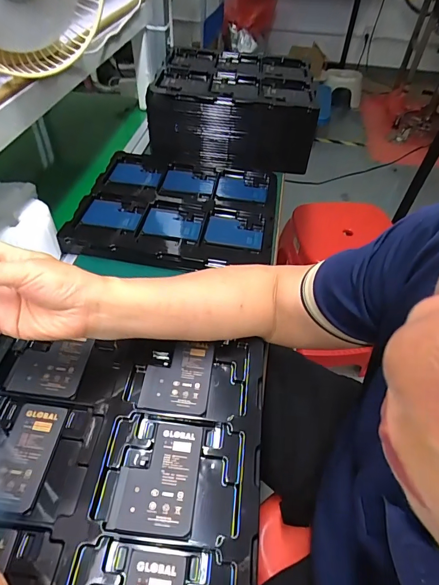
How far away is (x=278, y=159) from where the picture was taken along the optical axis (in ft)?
2.503

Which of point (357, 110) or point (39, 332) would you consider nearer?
point (39, 332)

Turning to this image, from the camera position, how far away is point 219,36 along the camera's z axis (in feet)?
7.219

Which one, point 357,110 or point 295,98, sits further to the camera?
point 357,110

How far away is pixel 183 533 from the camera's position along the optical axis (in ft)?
0.986

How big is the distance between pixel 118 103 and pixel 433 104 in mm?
1855

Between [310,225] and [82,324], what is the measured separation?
818 millimetres

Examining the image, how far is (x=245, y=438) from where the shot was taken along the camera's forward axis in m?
0.347

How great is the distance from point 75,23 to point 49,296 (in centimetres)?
37.0

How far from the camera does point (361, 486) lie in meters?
0.297

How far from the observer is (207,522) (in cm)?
30.9

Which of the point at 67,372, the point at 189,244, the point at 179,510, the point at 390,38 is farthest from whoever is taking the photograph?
the point at 390,38

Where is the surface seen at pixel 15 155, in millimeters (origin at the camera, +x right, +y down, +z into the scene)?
(-571, -383, 1053)

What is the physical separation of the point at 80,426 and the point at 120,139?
900mm

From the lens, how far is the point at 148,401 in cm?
37.1

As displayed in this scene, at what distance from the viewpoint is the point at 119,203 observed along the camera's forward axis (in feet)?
2.085

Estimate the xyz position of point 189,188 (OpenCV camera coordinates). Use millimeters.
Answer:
(-55, -187, 680)

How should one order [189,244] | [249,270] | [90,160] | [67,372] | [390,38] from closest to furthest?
1. [67,372]
2. [249,270]
3. [189,244]
4. [90,160]
5. [390,38]

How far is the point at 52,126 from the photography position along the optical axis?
3.258ft

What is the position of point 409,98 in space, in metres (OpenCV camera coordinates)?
(1.135, -1.160, 2.255)

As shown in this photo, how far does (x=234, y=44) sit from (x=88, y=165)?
1856 mm

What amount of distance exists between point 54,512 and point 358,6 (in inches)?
99.52
